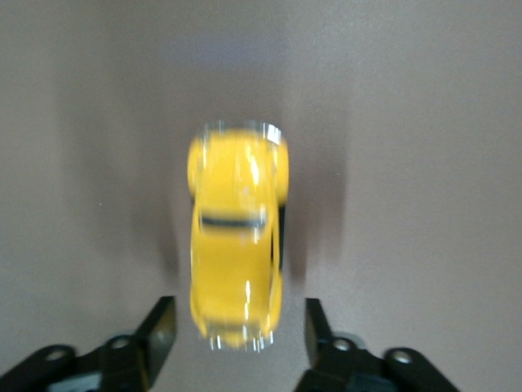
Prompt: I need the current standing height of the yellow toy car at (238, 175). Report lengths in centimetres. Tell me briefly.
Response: I'd say 4.1 cm.

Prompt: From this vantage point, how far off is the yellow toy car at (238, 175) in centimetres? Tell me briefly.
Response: Depth: 12.3 cm.

